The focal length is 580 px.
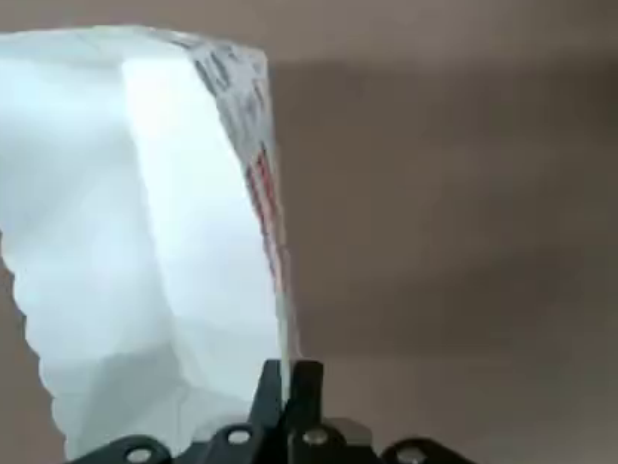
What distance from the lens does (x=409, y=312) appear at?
0.245 meters

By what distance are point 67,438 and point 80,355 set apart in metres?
0.036

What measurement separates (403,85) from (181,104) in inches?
3.33

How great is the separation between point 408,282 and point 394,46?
9.6 centimetres

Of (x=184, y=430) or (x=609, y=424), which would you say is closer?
(x=184, y=430)

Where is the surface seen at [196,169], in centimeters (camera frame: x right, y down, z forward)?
(-3.9, -2.2, 20.1)

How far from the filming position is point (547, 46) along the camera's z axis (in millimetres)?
216

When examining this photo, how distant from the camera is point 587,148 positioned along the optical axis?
0.228m

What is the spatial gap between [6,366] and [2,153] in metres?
0.098

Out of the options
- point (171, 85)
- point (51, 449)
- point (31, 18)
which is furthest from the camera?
point (51, 449)

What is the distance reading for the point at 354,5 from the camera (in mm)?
209

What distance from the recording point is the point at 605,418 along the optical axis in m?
0.263

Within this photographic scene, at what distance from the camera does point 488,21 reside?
0.212 meters

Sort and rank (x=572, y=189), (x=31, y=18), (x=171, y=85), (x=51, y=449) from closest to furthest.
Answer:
(x=171, y=85)
(x=31, y=18)
(x=572, y=189)
(x=51, y=449)

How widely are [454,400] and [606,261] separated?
0.295 feet

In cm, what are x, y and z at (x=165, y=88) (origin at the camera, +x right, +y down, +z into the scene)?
(-4.7, -4.8, 19.0)

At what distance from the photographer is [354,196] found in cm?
23.0

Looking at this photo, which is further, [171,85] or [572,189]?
[572,189]

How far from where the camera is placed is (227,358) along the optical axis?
21.7cm

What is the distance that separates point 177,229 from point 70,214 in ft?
0.124

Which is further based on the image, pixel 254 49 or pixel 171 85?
pixel 254 49

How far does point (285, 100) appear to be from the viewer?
0.218 m

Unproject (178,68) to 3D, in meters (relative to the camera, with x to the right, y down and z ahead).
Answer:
(-0.042, -0.052, 0.184)
